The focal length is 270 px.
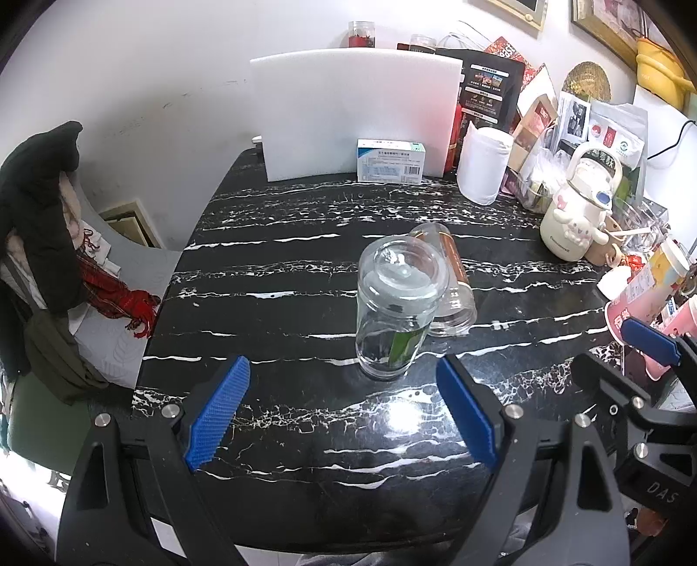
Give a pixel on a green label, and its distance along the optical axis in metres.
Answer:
(404, 348), 0.190 metres

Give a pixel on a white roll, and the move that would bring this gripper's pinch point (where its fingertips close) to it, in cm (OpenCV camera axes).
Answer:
(484, 165), offset (24.2, -23.2, 25.6)

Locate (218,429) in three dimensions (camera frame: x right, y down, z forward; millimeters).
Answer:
(-44, 53, 76)

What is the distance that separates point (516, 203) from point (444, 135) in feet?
0.661

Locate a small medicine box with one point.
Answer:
[390, 160]

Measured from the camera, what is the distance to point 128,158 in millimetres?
592

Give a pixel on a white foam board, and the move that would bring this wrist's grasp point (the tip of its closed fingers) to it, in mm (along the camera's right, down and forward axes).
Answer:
[357,112], offset (25, -328, 277)

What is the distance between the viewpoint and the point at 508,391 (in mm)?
225

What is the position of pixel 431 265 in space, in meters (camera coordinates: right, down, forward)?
(0.055, -0.009, 0.162)

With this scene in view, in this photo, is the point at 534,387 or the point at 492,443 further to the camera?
the point at 534,387

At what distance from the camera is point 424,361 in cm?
25.6

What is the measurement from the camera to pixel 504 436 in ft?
0.200

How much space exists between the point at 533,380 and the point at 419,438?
14.7cm

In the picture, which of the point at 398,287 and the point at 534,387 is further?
the point at 534,387

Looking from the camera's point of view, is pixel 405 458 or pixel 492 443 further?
pixel 405 458

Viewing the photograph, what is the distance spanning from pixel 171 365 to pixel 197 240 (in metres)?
0.218

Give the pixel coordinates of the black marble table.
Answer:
(305, 436)

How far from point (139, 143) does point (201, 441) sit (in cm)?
90.7

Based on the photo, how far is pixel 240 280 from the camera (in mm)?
333

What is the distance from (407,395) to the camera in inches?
9.23

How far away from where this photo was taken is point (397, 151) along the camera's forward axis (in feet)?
1.399

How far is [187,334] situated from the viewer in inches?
11.02

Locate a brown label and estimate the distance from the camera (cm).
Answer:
(455,260), 26.5 cm
